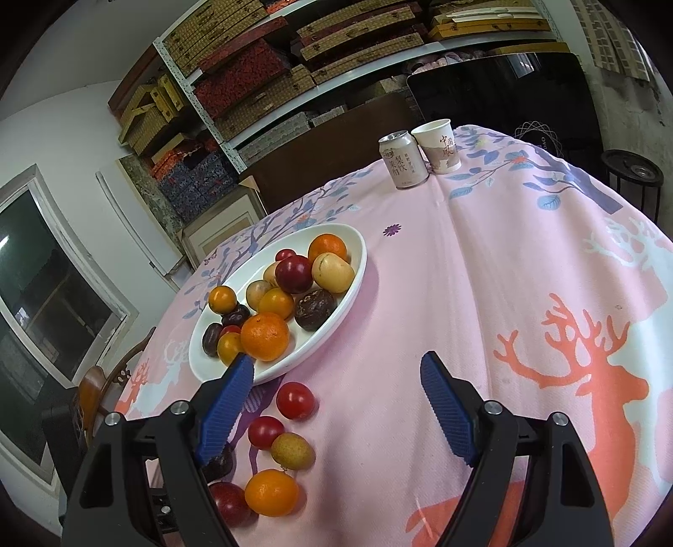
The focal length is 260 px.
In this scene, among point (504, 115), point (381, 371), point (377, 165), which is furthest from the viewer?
point (504, 115)

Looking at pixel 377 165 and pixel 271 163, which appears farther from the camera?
pixel 271 163

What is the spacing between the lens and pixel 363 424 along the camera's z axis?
0.16m

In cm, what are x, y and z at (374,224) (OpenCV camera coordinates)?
(5.2, -9.0, 36.4)

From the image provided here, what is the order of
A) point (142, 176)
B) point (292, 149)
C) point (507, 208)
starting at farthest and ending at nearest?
point (142, 176) → point (292, 149) → point (507, 208)

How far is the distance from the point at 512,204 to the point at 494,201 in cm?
2.7

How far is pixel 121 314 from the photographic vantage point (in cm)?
105.7

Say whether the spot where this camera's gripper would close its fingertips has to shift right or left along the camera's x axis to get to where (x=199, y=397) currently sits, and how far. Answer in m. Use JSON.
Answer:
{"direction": "left", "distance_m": 0.050}

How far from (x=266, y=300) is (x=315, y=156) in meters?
1.03

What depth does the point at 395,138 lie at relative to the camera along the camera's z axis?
1.167ft

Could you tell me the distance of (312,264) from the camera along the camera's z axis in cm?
26.5

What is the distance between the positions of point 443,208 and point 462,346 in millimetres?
204

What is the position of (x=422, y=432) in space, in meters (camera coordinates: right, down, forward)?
(0.051, 0.089, 0.135)

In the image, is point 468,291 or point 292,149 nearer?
point 468,291

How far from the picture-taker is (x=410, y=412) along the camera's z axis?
5.88 inches

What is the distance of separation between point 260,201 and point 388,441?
1258 millimetres

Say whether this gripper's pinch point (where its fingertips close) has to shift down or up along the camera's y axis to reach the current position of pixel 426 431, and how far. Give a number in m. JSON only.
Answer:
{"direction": "down", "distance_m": 0.051}

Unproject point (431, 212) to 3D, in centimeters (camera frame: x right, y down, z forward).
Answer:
(12.2, -9.7, 31.2)

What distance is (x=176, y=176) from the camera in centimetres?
127.4

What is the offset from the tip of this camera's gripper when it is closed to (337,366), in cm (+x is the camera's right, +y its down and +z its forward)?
(-0.2, 3.0, 8.3)

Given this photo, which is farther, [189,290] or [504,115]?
[504,115]

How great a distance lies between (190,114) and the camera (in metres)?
1.11

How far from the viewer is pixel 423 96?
78.4cm

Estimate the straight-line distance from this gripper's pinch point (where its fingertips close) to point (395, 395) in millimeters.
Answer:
66

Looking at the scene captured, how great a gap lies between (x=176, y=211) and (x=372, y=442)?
1.80 m

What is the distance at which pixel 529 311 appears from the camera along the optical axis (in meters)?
0.14

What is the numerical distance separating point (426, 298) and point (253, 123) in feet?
4.00
